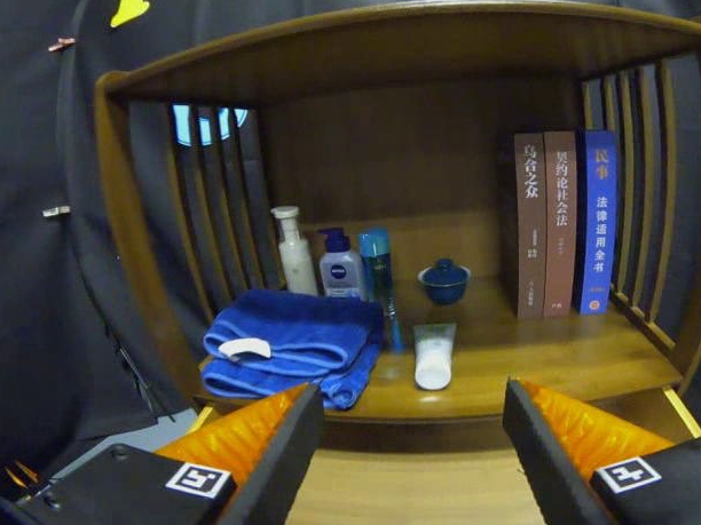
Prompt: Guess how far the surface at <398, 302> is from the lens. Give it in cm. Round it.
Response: about 55 cm

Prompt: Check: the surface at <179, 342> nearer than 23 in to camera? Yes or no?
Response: yes

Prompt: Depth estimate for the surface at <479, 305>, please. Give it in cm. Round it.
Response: about 49 cm

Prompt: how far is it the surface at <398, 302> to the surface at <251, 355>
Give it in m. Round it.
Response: about 0.25 m

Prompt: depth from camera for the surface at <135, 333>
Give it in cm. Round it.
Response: about 126 cm

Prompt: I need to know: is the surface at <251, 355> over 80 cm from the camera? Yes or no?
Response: no

